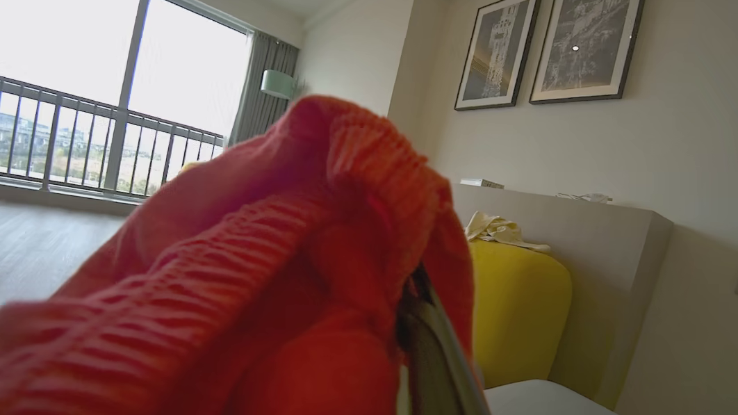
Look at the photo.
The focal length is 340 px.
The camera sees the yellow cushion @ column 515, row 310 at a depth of 0.90 meters.
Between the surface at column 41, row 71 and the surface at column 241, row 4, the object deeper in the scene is the surface at column 241, row 4.
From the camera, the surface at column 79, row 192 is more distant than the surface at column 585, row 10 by 1.40 meters.
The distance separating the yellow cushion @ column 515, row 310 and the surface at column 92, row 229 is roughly 2.73 meters.
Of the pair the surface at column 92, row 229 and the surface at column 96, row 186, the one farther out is the surface at column 96, row 186.
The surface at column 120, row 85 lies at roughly 2.90 meters from the camera.
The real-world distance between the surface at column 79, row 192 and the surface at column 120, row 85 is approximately 0.95 meters.
